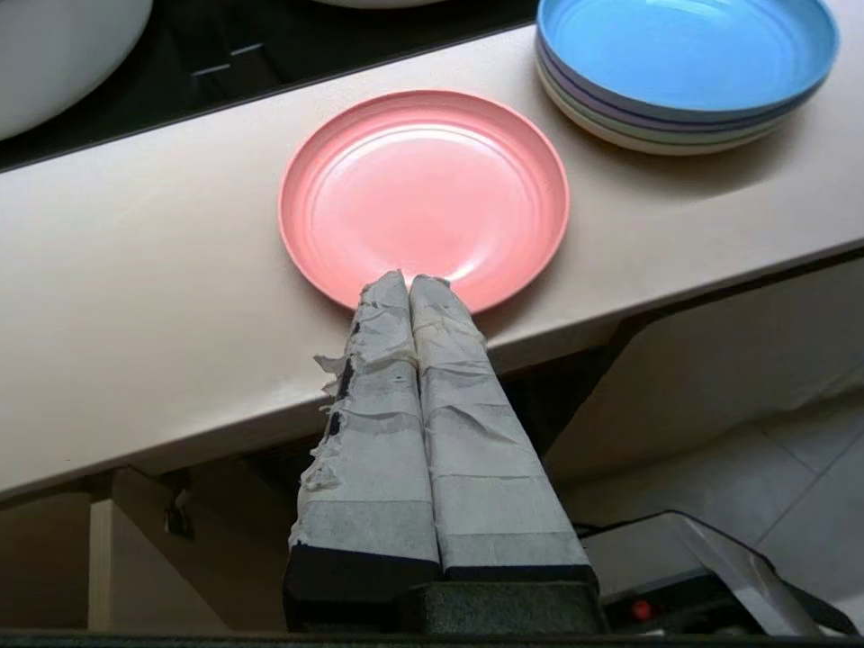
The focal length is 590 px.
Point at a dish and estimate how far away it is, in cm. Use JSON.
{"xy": [424, 193], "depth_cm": 43.9}
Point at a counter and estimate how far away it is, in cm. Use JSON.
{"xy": [51, 296], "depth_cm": 43.5}
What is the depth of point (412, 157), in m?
0.454
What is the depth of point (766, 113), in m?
0.381
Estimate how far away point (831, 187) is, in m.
0.408
